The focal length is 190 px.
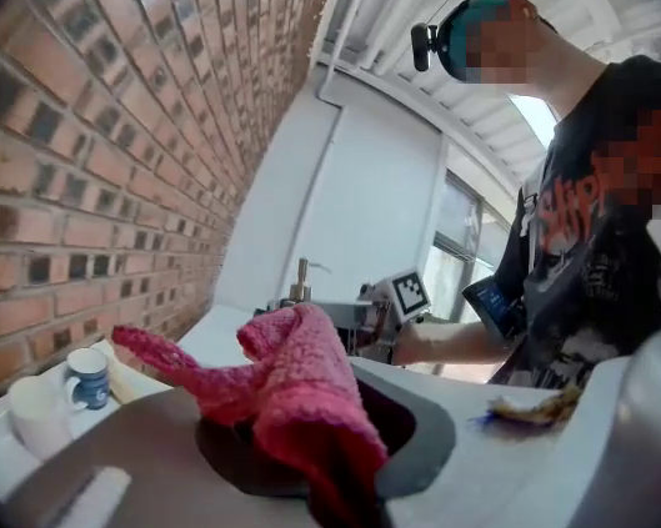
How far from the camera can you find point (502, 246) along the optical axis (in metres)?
2.18

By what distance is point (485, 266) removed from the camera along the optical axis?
2.10 m

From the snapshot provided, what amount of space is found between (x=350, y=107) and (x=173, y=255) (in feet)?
5.25

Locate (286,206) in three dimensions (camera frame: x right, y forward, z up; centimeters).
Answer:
(-28.9, 120.0, 37.8)

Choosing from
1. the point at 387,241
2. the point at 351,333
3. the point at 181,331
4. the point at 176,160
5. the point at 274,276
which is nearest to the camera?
the point at 351,333

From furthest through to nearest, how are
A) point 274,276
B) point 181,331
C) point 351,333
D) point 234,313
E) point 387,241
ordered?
point 387,241 → point 274,276 → point 234,313 → point 181,331 → point 351,333

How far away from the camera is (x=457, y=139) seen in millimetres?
1463

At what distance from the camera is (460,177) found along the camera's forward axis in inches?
75.76

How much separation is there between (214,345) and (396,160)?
169.2cm

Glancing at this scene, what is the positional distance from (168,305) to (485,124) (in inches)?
108.61

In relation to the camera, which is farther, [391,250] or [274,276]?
[391,250]

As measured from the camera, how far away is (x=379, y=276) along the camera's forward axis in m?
1.37

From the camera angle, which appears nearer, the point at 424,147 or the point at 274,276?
the point at 274,276

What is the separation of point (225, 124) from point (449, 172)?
2348 millimetres

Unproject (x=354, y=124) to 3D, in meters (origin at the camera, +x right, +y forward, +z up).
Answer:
(0.180, 1.284, 1.109)

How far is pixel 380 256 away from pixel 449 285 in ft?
4.03

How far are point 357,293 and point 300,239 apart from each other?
558mm

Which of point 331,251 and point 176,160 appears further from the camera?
point 331,251

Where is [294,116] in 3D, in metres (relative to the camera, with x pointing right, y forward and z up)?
(-0.276, 1.179, 1.091)

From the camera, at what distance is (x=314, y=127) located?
4.012ft

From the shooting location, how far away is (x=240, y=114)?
590 mm

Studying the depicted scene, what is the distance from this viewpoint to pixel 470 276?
196.4 cm

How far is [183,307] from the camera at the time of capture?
0.70m
